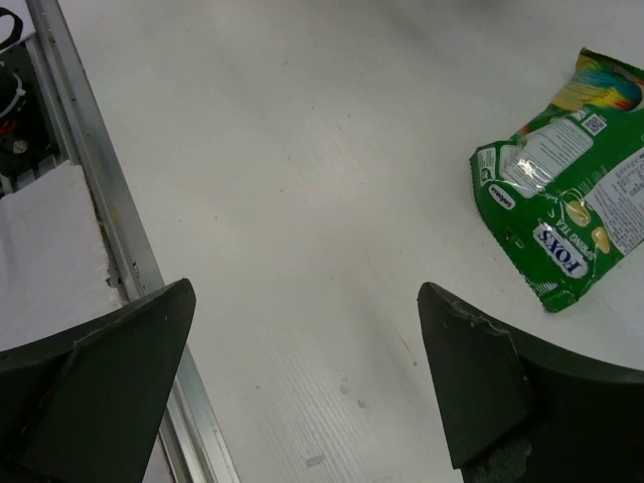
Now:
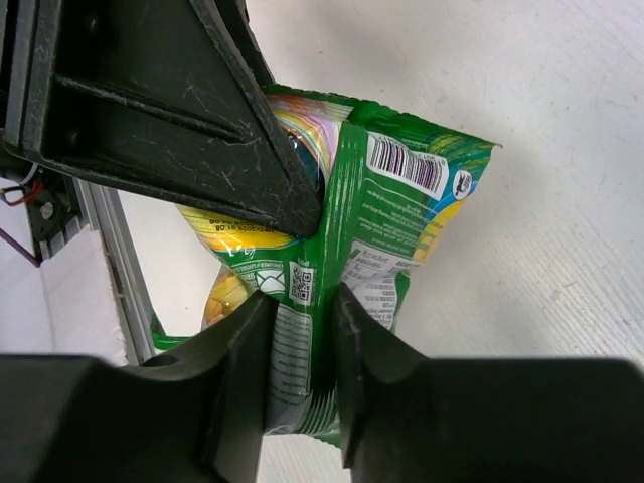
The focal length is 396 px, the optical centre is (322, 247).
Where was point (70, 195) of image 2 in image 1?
[48, 133]
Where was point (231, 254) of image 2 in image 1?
moved
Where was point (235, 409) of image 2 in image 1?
on the gripper
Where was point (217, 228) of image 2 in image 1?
moved
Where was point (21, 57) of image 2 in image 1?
out of view
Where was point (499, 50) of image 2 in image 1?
[442, 40]
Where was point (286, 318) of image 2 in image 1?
moved
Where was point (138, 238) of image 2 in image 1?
[128, 168]
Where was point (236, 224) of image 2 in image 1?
moved
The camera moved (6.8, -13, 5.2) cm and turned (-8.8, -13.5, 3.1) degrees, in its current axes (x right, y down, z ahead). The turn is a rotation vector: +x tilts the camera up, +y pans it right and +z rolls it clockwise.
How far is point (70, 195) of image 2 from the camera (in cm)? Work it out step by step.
In image 1: (48, 133)
Lens distortion: small
Without the rotation = (48, 133) rotated by (8.8, 13.5, -3.1) degrees = (152, 94)
Disparity in y = 94 - 195 = -101 px
Pixels from centre = 94 - 247 = -153 px
Depth = (focal length * move down - pixels from centre * move ahead) / disparity = (396 * (-13) - (-153) * 5.2) / (-101) = (-5148 - (-795.6)) / (-101) = -4352.4 / (-101) = 43.1 cm
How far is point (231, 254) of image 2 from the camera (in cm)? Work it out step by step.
In image 1: it moved, so can't triangulate
Depth by eye: about 12.8 cm
